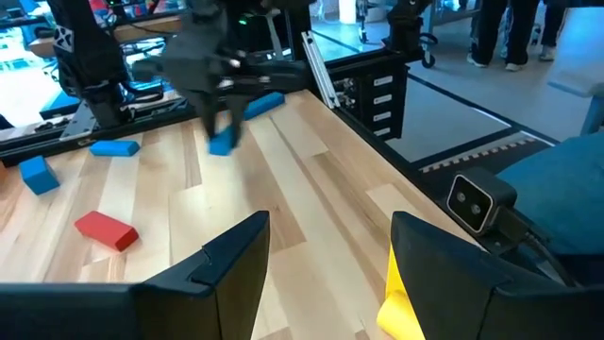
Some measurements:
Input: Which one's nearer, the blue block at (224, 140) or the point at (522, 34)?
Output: the blue block at (224, 140)
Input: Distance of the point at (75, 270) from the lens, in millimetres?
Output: approximately 306 mm
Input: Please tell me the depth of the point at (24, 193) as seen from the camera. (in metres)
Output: approximately 0.429 m
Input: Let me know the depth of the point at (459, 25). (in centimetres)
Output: approximately 358.5 cm
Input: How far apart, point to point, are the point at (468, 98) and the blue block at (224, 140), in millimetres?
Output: approximately 2238 mm
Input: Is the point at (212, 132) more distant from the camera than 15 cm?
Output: yes
